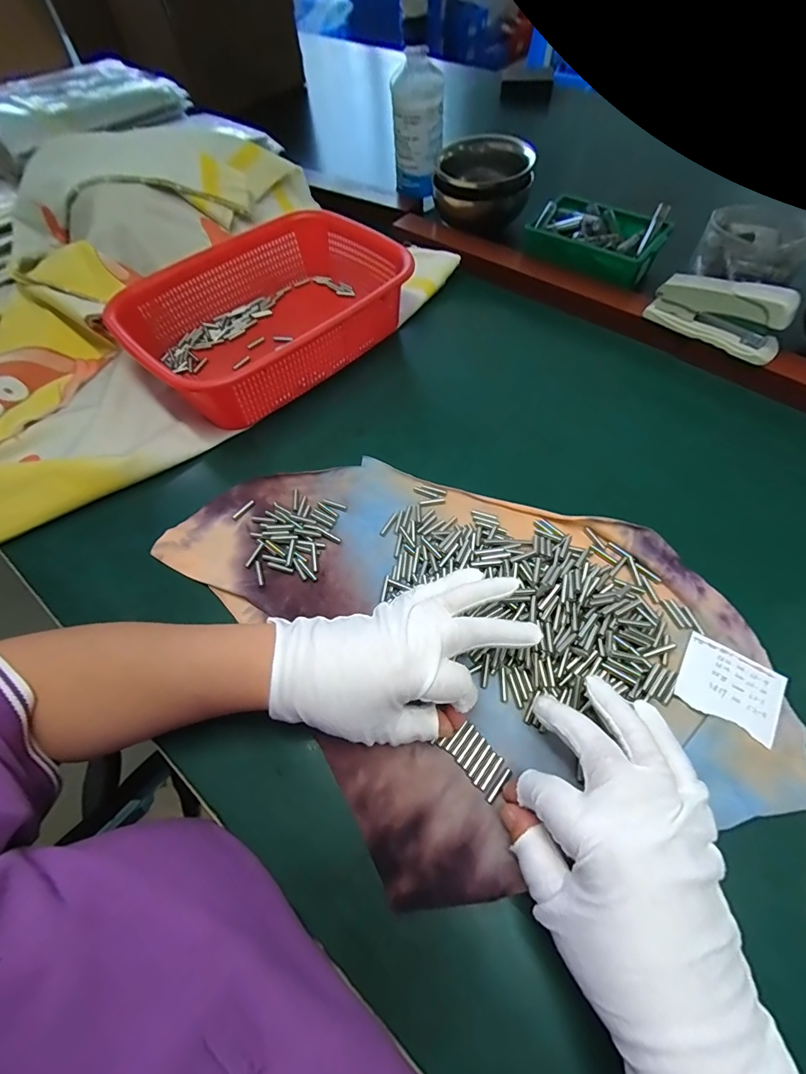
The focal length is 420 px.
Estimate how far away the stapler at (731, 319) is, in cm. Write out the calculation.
Edges: (655, 293), (779, 345)
Physical size ≈ 12.9 cm
Size in the image = √((779 − 655)² + (345 − 293)²) = 134 px
Distance = focal length × physical size ÷ size in the image = 420 × 12.9 ÷ 134 = 40.4 cm
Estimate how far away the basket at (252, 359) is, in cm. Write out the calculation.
Edges: (158, 380), (390, 238)
Physical size ≈ 29.8 cm
Size in the image = √((390 − 158)² + (380 − 238)²) = 272 px
Distance = focal length × physical size ÷ size in the image = 420 × 29.8 ÷ 272 = 46.0 cm
